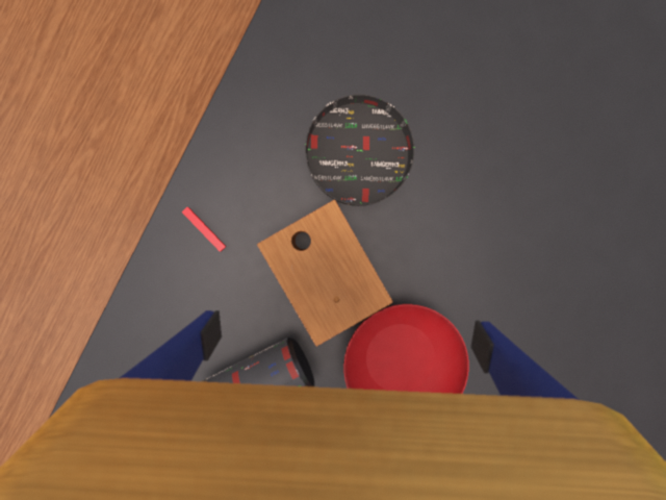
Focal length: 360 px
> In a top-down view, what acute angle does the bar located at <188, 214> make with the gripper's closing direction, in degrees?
45°
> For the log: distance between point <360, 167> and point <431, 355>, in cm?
24.9 cm
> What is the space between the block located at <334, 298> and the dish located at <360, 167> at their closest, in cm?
0.6 cm
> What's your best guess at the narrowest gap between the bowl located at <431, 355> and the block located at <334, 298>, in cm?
0.9 cm
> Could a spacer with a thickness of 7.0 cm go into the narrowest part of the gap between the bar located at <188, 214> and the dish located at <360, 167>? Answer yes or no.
Yes
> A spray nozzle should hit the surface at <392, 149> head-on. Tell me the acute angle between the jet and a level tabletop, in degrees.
90°
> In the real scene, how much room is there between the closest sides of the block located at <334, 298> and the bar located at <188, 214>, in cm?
4.8 cm
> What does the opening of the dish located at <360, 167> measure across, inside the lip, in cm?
12.5 cm
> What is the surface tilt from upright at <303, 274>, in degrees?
90°
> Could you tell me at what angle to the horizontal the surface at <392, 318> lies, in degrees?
30°
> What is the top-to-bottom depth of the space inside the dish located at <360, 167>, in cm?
2.2 cm
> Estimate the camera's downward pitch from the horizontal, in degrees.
87°
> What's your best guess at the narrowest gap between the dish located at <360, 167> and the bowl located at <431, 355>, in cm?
12.0 cm
